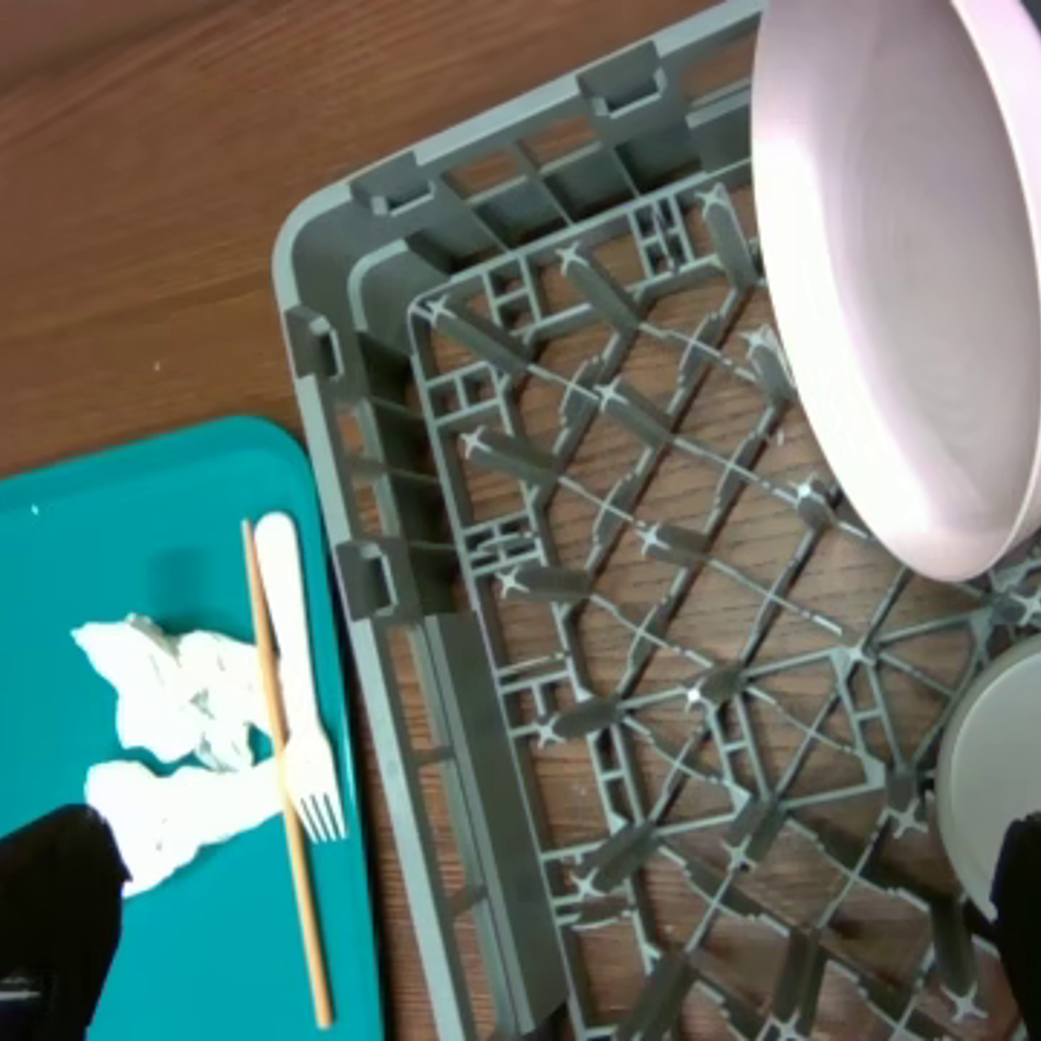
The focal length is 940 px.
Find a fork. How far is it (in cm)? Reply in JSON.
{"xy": [310, 767], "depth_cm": 43.8}
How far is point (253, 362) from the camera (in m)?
0.487
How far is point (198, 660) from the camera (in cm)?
45.5
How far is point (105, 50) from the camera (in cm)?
54.8
